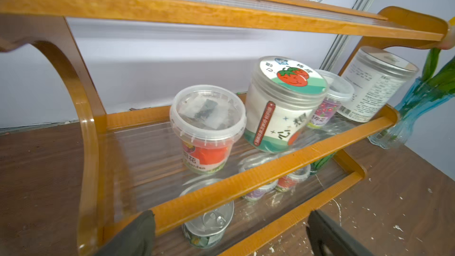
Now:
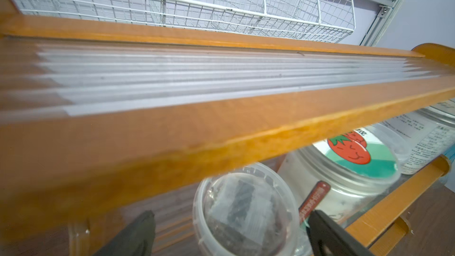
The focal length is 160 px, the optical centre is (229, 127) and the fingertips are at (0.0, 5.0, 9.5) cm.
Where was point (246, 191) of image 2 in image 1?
[211, 105]
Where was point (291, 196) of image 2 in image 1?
[243, 108]
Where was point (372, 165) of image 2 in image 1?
[306, 87]
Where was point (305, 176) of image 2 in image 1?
[259, 100]
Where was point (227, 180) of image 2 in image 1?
[198, 99]
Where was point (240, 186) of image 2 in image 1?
[207, 102]
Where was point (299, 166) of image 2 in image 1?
[255, 93]
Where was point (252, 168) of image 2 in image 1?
[219, 93]
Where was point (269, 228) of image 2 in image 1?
[223, 123]
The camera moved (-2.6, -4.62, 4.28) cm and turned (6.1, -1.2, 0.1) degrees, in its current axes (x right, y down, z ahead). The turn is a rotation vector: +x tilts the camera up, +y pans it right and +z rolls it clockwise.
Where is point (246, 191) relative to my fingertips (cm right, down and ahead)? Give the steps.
Match in image 1: (211, 105)
Lens distortion: small, but non-square pixels can throw off triangulation
Depth ≈ 11.1 cm
Right of the camera ≈ 1.2 cm
Down from the camera ≈ 4.1 cm
Offset = (right, down, depth) − fingertips = (1.2, 4.1, 11.1) − (0.0, 5.0, 9.5) = (1.2, -0.9, 1.6) cm
Between the fingers? no
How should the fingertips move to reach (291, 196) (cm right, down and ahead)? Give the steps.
Match in image 1: (243, 108)
Lens distortion: small, but non-square pixels can throw off triangulation
Depth ≈ 11.0 cm
Right of the camera ≈ 4.3 cm
Down from the camera ≈ 4.4 cm
Offset = (right, down, depth) − fingertips = (4.3, 4.4, 11.0) − (0.0, 5.0, 9.5) = (4.3, -0.6, 1.5) cm
Between the fingers? no
